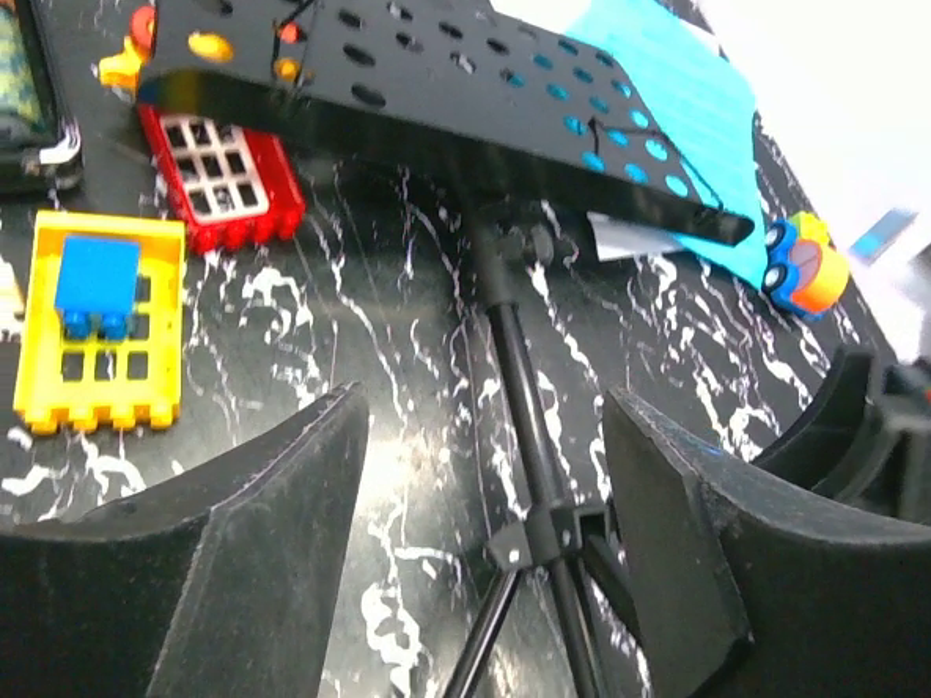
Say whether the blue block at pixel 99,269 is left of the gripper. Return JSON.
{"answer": true}
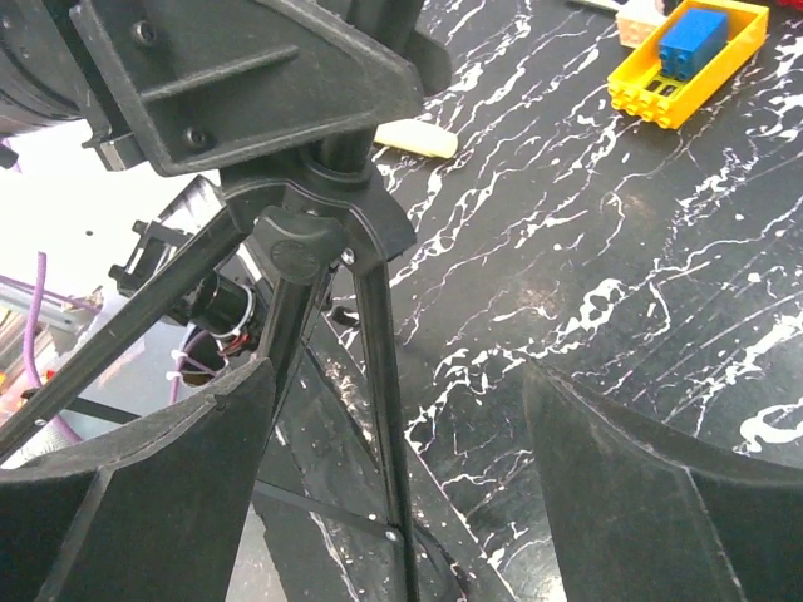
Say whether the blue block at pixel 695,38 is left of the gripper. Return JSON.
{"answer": false}
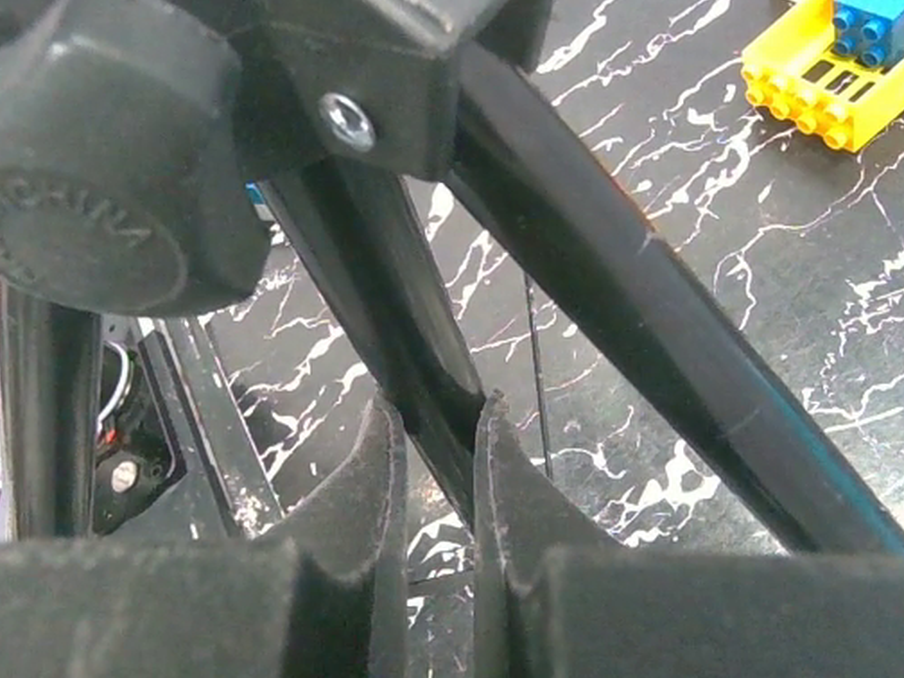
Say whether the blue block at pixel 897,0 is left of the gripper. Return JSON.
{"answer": false}
